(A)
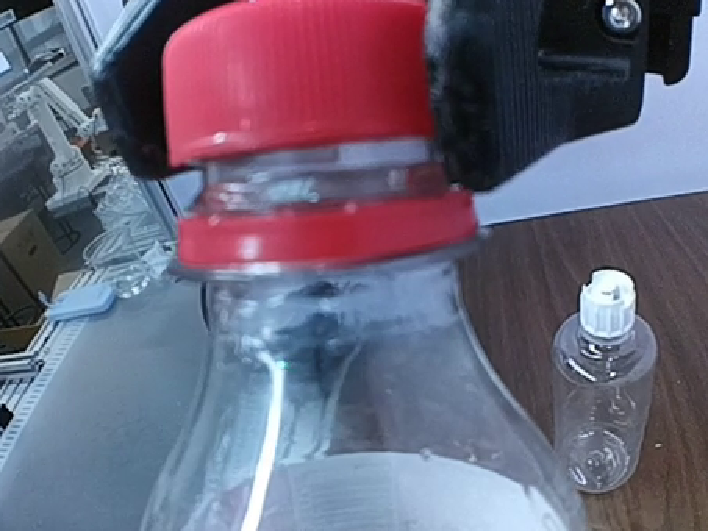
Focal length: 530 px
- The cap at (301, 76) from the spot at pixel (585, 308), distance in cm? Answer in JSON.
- {"value_cm": 28}
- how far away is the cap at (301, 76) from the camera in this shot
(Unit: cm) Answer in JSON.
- {"value_cm": 5}
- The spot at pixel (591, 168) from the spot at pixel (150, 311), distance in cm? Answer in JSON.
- {"value_cm": 66}
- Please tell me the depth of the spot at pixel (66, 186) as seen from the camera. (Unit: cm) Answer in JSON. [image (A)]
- {"value_cm": 129}
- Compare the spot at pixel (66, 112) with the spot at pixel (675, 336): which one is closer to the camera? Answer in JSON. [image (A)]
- {"value": "spot at pixel (675, 336)"}
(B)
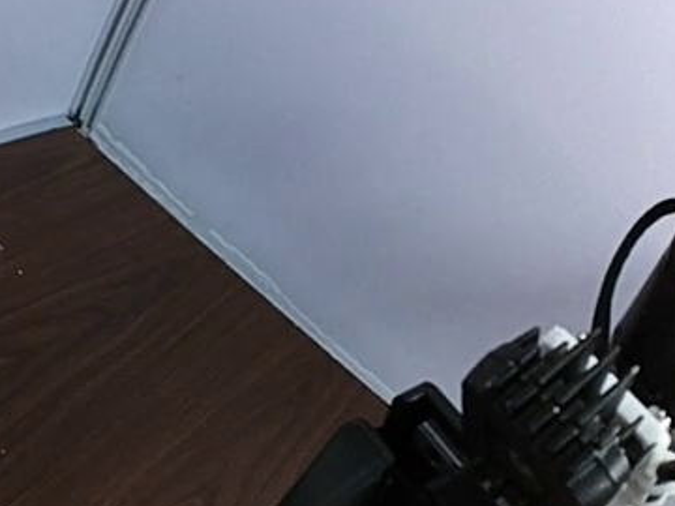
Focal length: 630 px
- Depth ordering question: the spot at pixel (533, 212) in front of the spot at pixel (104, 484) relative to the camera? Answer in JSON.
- {"value": false}
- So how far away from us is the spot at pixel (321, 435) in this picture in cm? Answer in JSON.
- {"value_cm": 59}
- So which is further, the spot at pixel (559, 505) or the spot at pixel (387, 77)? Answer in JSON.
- {"value": "spot at pixel (387, 77)"}
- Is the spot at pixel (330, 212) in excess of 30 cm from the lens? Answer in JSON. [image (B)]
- {"value": true}
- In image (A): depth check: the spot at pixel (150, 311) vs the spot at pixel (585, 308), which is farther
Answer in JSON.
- {"value": "spot at pixel (150, 311)"}
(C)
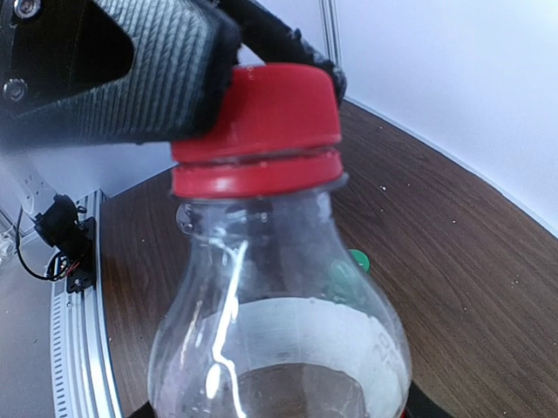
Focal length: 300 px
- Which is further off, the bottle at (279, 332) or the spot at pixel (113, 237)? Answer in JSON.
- {"value": "spot at pixel (113, 237)"}
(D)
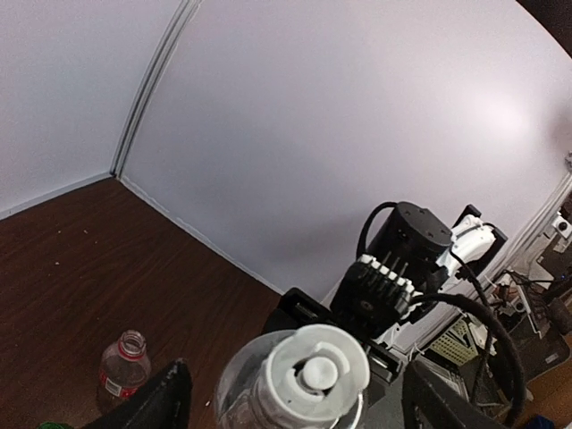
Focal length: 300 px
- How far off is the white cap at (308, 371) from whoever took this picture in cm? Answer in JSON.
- {"value_cm": 8}
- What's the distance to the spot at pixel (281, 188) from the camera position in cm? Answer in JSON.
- {"value_cm": 71}
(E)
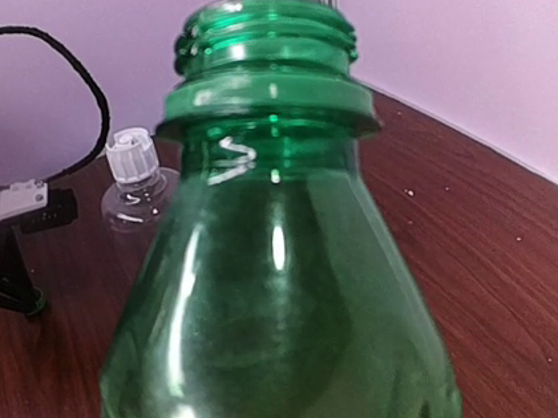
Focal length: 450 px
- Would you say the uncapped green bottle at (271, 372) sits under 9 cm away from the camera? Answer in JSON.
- {"value": true}
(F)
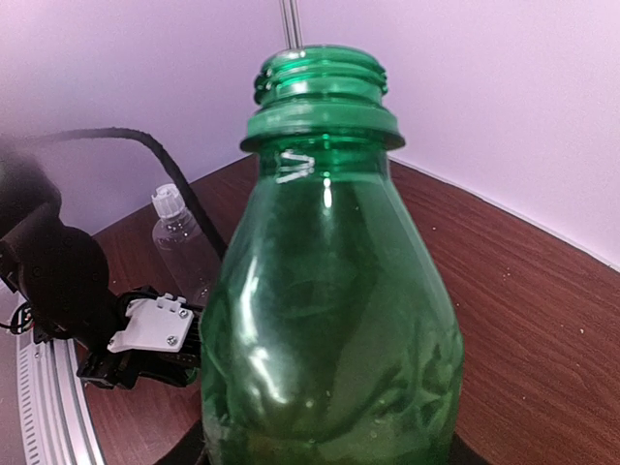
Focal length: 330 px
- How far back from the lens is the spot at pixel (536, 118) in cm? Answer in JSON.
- {"value_cm": 42}
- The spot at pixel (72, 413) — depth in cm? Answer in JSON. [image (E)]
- {"value_cm": 32}
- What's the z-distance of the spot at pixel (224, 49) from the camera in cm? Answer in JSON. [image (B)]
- {"value_cm": 69}
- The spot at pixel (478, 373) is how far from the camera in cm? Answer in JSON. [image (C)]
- {"value_cm": 26}
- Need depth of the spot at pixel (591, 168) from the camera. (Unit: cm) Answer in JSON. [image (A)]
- {"value_cm": 66}
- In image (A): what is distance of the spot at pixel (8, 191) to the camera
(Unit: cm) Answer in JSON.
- {"value_cm": 279}
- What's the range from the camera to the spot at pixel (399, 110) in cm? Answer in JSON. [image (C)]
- {"value_cm": 64}
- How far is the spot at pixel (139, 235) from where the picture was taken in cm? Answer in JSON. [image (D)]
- {"value_cm": 62}
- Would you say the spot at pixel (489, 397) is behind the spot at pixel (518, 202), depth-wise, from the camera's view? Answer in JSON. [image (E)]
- {"value": false}
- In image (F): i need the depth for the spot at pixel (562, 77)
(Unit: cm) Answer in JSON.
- {"value_cm": 36}
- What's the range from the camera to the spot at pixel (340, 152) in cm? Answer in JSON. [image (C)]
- {"value_cm": 60}
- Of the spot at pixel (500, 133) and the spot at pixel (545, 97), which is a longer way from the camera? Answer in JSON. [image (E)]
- {"value": "spot at pixel (500, 133)"}
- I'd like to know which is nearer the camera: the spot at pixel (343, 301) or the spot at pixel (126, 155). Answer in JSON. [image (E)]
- {"value": "spot at pixel (343, 301)"}
